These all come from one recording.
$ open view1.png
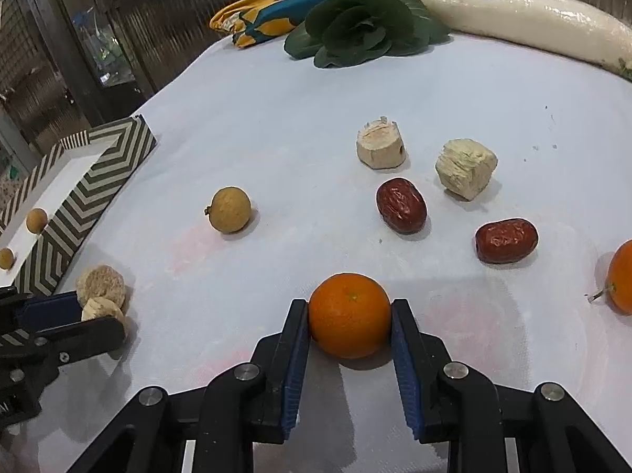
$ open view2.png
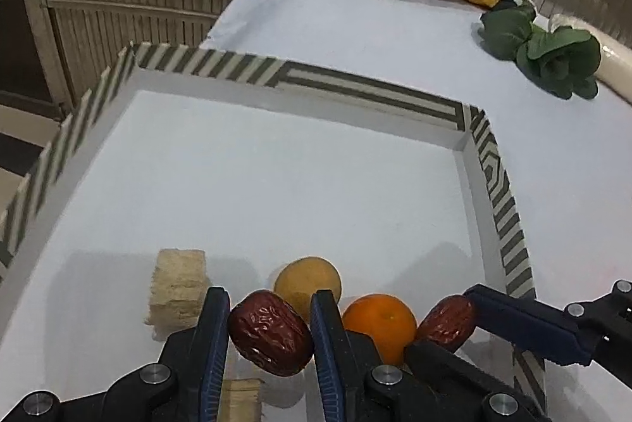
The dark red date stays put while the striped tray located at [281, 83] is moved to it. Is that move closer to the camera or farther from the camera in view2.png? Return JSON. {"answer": "closer"}
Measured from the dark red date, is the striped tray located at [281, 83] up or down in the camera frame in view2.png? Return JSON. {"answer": "up"}
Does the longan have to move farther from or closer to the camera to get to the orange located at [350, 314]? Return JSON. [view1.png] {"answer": "closer"}
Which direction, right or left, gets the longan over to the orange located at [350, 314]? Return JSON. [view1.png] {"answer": "right"}
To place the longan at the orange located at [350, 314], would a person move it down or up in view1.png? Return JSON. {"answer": "down"}
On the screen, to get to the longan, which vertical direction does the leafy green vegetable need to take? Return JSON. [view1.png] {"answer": "down"}
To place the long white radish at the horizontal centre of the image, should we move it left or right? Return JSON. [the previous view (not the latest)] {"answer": "left"}
